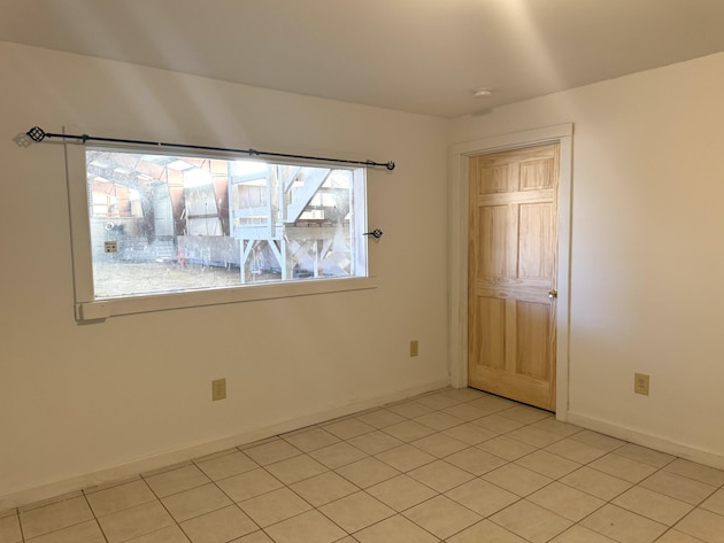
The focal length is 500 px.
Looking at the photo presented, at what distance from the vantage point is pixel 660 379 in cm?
289

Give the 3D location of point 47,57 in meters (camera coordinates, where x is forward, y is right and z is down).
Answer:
(2.40, -1.51, -1.02)

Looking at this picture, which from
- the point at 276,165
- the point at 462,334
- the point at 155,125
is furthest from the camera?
the point at 462,334

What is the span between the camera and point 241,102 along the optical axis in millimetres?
3000

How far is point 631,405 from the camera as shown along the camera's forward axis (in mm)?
3036

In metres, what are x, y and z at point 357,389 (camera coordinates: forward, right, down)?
(3.63, -0.03, 0.86)

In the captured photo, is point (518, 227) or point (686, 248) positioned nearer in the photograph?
point (686, 248)

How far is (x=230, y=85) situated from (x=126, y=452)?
214cm

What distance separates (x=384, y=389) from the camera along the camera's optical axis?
3780mm

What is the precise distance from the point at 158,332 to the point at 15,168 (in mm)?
1047

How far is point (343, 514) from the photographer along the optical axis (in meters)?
2.30

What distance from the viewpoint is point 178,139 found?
9.16 ft

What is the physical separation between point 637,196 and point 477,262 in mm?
1317

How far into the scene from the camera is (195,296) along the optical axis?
9.44 ft

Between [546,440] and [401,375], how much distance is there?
3.85ft

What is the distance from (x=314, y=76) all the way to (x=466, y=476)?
2.35 m

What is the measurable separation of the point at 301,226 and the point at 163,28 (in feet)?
5.05

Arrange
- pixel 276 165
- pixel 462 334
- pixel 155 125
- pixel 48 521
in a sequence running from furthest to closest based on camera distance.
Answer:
pixel 462 334 → pixel 276 165 → pixel 155 125 → pixel 48 521

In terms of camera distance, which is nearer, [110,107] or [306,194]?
[110,107]

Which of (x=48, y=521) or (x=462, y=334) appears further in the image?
(x=462, y=334)

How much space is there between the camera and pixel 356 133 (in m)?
3.51

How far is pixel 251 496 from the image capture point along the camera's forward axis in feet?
8.12

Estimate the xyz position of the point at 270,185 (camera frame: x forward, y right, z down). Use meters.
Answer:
(3.25, -0.59, -0.56)
